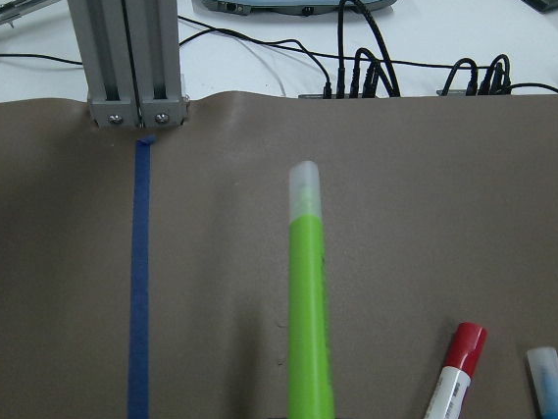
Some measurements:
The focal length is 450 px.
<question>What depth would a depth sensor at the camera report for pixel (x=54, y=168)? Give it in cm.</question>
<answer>30.2 cm, roughly.</answer>
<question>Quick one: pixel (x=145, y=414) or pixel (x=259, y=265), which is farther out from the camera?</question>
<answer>Farther: pixel (x=259, y=265)</answer>
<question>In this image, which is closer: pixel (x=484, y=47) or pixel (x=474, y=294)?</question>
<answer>Pixel (x=474, y=294) is closer.</answer>
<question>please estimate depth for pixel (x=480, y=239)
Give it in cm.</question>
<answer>It's 31.1 cm away.</answer>
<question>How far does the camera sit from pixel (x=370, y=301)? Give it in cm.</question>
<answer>About 27.3 cm.</answer>
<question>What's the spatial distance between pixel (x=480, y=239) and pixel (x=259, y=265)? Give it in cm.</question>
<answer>~15.3 cm</answer>
